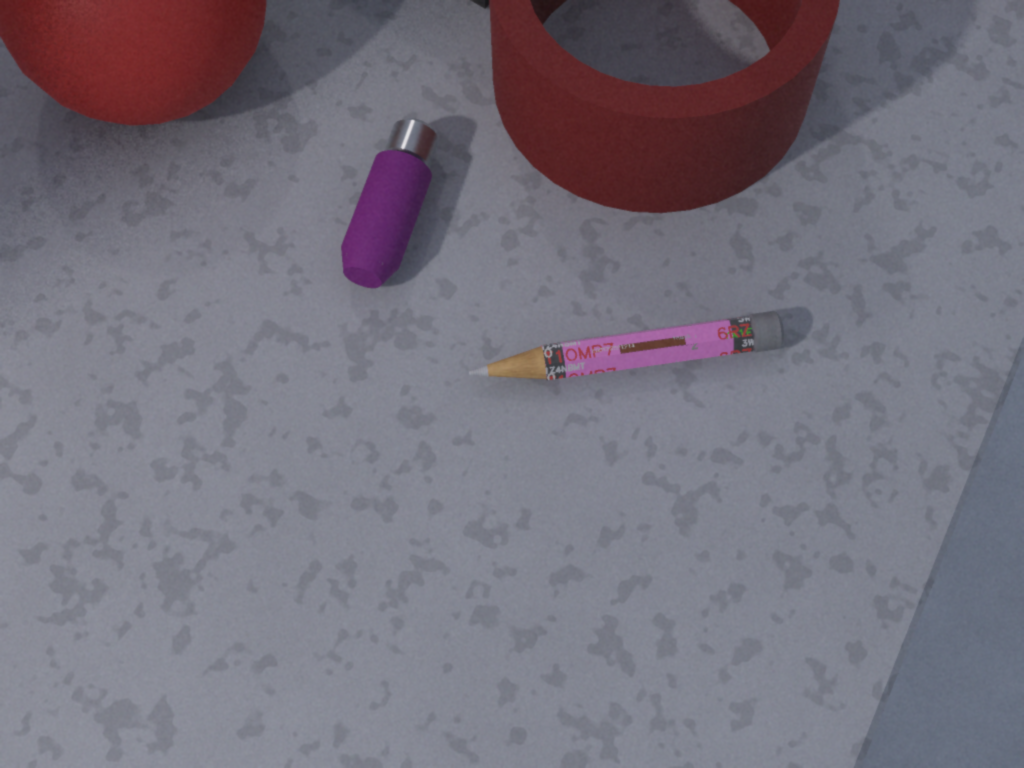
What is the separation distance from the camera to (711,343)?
1.230 ft

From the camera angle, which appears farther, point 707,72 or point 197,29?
point 707,72

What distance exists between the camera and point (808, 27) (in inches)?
14.52

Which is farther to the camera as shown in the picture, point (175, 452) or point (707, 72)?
point (707, 72)

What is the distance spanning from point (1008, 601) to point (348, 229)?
2.842 feet

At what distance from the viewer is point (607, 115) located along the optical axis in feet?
1.188

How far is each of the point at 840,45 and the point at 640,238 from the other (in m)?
0.092

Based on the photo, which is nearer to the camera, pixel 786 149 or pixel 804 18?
pixel 804 18

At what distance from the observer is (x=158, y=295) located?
0.393 m

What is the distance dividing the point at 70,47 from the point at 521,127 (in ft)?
0.407

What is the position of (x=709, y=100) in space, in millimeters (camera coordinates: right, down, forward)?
(51, -74, 360)

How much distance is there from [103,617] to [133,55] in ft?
0.482

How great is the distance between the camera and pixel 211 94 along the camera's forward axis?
392 millimetres

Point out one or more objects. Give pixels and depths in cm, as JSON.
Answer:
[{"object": "pencil", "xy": [642, 348], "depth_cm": 37.4}]

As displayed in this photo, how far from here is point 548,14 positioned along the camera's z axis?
1.406 feet

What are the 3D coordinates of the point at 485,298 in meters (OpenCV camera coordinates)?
(-0.007, -0.024, 0.392)

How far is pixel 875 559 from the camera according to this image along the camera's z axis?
1.182 ft

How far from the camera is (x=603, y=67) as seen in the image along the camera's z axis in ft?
1.386
